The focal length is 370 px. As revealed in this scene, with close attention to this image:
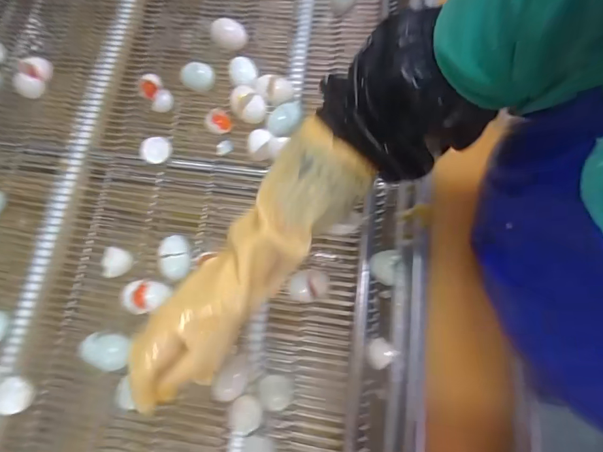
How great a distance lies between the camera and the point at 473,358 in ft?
1.353

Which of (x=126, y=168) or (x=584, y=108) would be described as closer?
(x=584, y=108)

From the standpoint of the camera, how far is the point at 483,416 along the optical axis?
40.0cm

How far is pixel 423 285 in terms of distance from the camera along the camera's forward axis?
1.446 feet

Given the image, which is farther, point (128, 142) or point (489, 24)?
point (128, 142)

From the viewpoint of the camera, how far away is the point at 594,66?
7.75 inches

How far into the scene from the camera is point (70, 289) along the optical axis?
501 millimetres

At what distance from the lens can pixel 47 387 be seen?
1.527 ft

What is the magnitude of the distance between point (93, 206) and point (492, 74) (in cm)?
53.4

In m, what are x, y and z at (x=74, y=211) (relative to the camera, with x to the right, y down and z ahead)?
(-0.352, -0.022, 0.536)

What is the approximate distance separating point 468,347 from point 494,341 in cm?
2.7

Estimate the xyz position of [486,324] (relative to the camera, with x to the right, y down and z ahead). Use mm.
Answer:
(196, 105, 414)

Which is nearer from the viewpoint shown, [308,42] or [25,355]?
[25,355]

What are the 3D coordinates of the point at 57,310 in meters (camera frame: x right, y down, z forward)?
(-0.350, 0.121, 0.493)

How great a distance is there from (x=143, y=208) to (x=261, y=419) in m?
0.337

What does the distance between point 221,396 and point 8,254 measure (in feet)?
1.260

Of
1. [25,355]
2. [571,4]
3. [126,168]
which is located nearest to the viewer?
[571,4]

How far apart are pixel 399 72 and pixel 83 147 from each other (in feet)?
1.705

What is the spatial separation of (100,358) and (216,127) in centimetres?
36.1

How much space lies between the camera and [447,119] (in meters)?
0.274

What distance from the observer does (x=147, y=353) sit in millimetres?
310

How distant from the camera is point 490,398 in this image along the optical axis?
40.4 centimetres

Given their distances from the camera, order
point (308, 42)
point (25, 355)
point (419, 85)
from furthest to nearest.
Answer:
point (308, 42) > point (25, 355) > point (419, 85)
